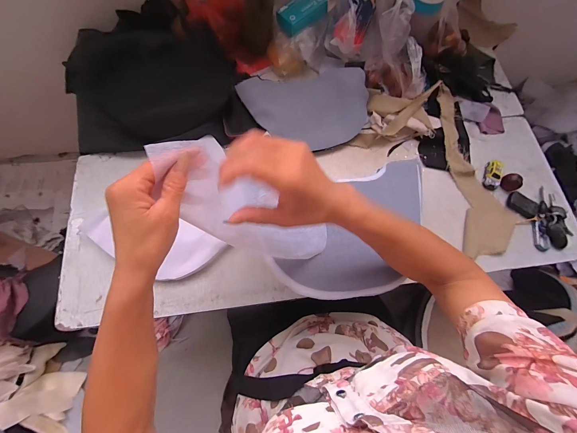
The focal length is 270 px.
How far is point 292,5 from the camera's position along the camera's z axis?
0.568m

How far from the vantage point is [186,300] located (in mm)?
459

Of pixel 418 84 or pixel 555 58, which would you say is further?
pixel 555 58

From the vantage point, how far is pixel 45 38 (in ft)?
3.797

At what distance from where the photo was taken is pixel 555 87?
0.962m

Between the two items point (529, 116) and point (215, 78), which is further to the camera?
point (529, 116)

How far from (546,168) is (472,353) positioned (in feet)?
1.803

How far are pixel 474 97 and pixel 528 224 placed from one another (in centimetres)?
30.3

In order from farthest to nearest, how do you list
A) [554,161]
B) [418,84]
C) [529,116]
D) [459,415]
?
[529,116], [554,161], [418,84], [459,415]

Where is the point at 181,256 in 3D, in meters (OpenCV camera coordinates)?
(-0.185, 0.070, 0.457)

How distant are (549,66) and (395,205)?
3.310ft

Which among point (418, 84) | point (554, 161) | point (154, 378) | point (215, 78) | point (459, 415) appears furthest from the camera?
point (554, 161)

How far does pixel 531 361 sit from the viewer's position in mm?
222

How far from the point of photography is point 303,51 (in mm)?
577

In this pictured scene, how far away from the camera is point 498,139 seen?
599mm

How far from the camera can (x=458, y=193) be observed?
0.546m

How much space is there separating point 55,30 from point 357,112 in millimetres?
1426

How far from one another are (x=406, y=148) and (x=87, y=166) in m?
0.663

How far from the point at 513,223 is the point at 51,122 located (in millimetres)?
1829

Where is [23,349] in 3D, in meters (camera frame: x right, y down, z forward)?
(-0.713, 0.359, 0.715)

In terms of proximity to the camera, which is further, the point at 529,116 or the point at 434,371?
the point at 529,116

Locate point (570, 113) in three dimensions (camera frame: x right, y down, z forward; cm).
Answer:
(102.9, -37.6, 97.0)

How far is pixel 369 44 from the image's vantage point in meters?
0.615
